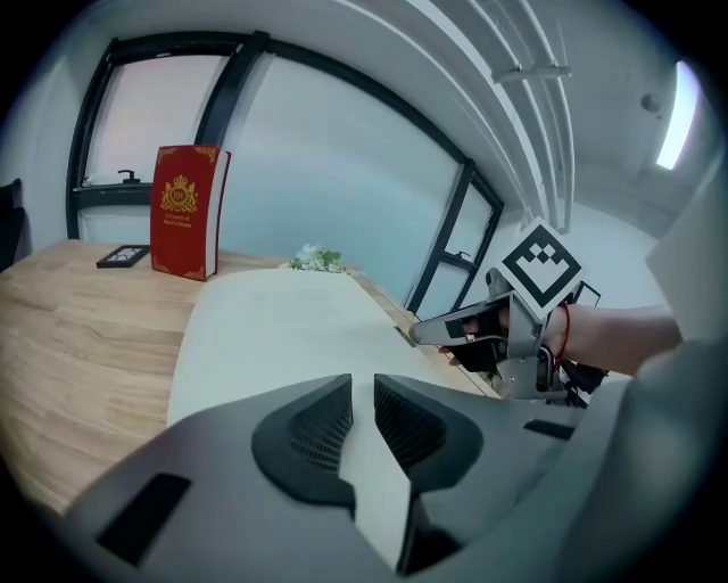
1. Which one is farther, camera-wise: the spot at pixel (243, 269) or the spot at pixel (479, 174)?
The spot at pixel (479, 174) is further.
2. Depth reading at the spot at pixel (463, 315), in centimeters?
Close to 15.1 centimetres.
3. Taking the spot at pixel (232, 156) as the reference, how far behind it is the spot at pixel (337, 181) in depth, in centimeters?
That's about 28.8 centimetres.
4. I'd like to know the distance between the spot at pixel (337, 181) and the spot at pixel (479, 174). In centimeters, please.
It's about 133.6 centimetres.
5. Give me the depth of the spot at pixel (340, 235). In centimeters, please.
It's about 104.5 centimetres away.
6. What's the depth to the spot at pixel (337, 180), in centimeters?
87.4 centimetres, roughly.
